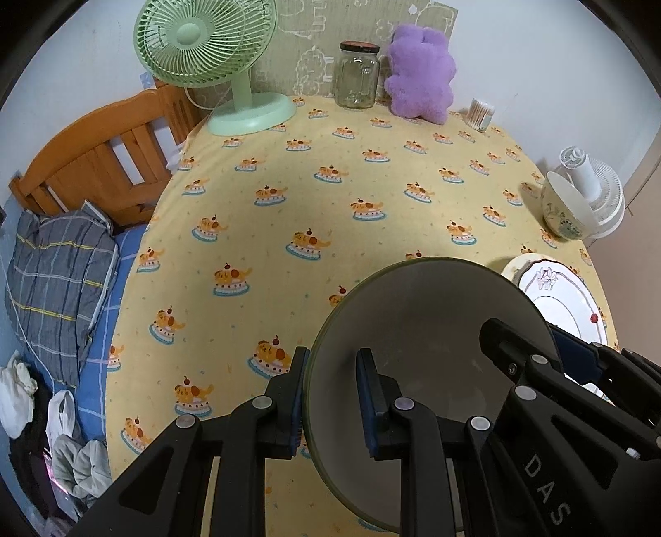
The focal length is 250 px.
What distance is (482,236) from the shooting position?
0.271 meters

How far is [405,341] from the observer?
0.133m

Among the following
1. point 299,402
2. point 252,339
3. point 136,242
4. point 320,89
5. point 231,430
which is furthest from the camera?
point 136,242

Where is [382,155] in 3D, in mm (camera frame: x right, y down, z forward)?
(72, -194, 329)

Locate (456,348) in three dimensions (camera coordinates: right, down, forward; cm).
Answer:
(7.1, 3.5, 13.1)

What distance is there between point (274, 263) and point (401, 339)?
0.499 feet

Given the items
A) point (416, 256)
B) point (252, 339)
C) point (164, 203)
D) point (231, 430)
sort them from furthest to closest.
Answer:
1. point (164, 203)
2. point (416, 256)
3. point (252, 339)
4. point (231, 430)

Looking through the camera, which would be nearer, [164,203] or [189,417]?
[189,417]

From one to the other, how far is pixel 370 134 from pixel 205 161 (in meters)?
0.262

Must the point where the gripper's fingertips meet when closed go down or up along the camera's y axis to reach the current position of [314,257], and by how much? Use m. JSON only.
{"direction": "up", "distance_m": 0.064}

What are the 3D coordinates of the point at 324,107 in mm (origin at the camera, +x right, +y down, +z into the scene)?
(-16, -350, 400)

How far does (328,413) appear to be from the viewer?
0.309 ft

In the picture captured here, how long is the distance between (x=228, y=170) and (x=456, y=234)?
30.8cm

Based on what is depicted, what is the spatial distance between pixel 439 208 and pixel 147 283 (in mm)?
353

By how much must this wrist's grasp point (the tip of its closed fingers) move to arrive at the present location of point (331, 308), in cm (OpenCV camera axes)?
(-0.1, -1.7, 9.2)

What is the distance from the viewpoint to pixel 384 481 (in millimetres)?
94

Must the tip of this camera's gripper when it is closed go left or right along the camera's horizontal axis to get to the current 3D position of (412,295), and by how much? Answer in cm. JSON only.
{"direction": "right", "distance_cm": 4.0}

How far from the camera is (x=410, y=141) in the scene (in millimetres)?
355

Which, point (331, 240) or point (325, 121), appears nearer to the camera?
point (331, 240)

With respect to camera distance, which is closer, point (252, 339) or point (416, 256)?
point (252, 339)

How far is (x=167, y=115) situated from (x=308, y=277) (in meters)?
0.542

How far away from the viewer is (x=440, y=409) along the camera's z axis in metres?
0.134

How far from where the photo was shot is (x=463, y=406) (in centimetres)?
12.4

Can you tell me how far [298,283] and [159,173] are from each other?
24.91 inches

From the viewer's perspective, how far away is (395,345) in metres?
0.133

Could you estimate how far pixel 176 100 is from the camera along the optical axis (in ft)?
1.176

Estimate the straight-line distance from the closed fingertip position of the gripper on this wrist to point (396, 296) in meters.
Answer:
0.045
